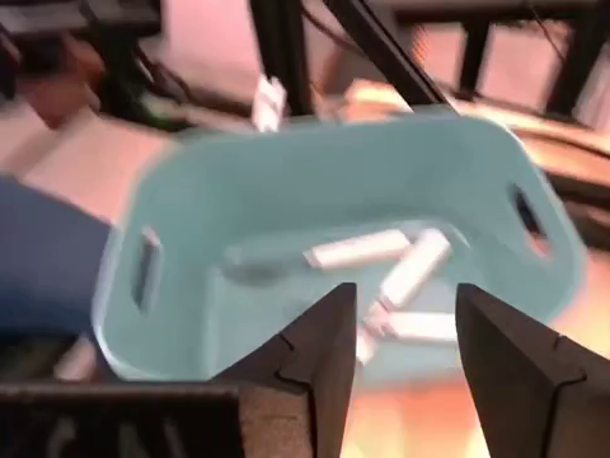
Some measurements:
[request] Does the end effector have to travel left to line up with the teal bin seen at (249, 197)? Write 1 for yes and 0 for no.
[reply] 1
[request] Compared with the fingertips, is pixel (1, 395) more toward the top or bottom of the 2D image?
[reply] Bottom.
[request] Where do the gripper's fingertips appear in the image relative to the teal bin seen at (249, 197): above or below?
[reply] Below.
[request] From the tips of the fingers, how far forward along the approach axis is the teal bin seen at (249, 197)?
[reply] 229 mm.
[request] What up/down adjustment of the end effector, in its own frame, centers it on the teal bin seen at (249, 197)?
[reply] Down: 38 mm.
